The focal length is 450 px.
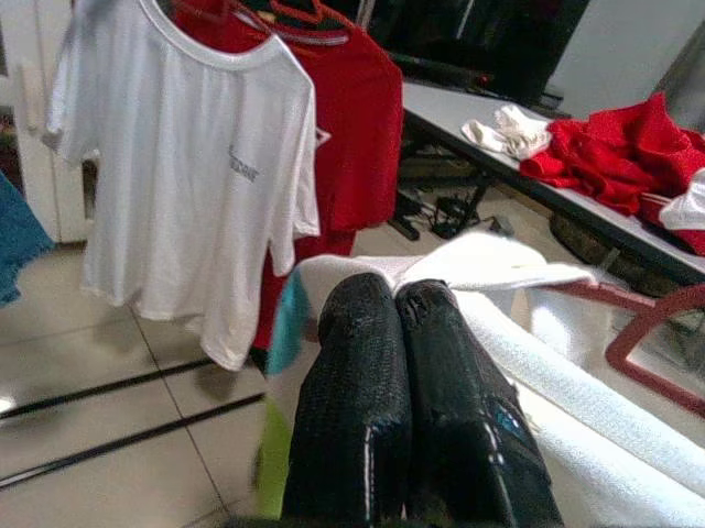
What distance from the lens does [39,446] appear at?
83.9cm

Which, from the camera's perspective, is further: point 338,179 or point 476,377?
point 338,179

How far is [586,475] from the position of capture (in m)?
0.09

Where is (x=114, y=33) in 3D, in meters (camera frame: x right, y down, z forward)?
(-0.313, -0.301, 0.562)

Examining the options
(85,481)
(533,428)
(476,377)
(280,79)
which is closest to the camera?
(476,377)

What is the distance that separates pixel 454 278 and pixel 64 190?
1.26m

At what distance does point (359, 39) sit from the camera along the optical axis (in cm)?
62.4

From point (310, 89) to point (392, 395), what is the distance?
0.57 metres

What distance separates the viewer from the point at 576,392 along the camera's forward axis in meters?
0.10

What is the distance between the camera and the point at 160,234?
2.182ft

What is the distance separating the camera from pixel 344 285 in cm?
9.1

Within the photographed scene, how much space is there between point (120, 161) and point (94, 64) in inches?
4.99

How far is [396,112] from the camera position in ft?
2.18

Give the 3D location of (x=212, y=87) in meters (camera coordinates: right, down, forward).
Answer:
(-0.191, -0.237, 0.576)

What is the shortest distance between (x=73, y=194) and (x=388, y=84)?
904mm

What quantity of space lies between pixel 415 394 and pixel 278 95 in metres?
0.58

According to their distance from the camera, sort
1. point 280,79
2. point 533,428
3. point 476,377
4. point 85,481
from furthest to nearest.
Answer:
point 85,481
point 280,79
point 533,428
point 476,377

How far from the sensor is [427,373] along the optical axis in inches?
2.63

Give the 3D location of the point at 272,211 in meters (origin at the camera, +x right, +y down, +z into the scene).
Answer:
(-0.126, -0.083, 0.654)

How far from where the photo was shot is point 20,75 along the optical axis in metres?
0.91

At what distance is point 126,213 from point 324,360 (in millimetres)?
681

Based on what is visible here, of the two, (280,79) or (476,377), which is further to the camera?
(280,79)

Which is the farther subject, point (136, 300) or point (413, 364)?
point (136, 300)
